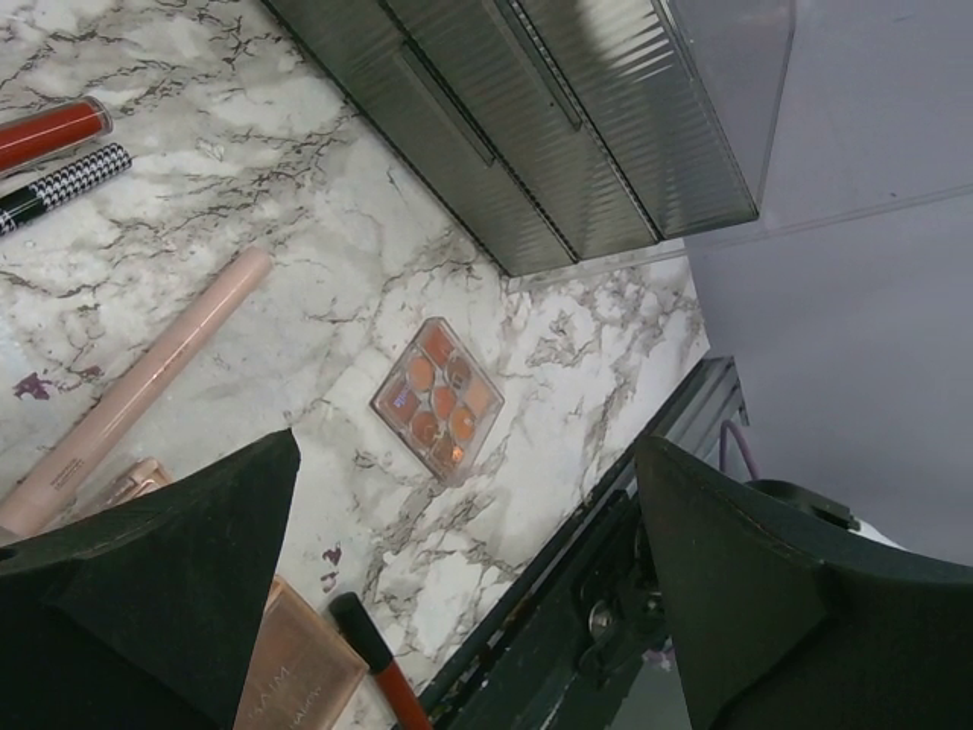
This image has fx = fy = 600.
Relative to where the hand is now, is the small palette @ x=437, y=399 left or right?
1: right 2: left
2
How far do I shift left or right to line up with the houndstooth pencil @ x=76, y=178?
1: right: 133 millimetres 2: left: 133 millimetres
2
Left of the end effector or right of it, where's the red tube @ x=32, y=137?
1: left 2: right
1
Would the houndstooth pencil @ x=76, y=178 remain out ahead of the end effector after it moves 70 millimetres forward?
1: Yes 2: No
1
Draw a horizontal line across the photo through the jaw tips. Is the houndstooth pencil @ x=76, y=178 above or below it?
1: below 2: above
2
